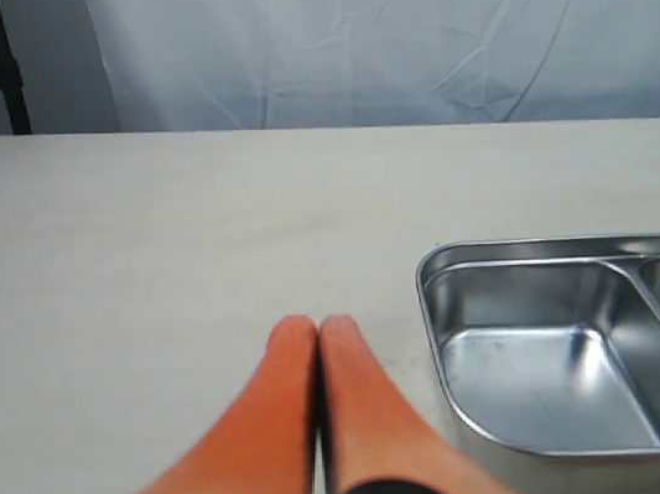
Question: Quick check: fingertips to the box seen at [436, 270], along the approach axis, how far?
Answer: 23.2 centimeters

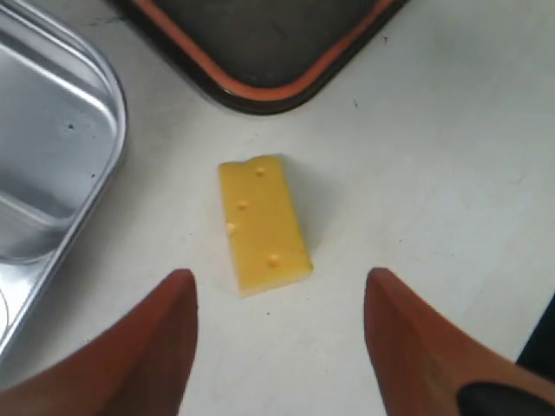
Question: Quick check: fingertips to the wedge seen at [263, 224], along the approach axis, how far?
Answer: 7.3 centimeters

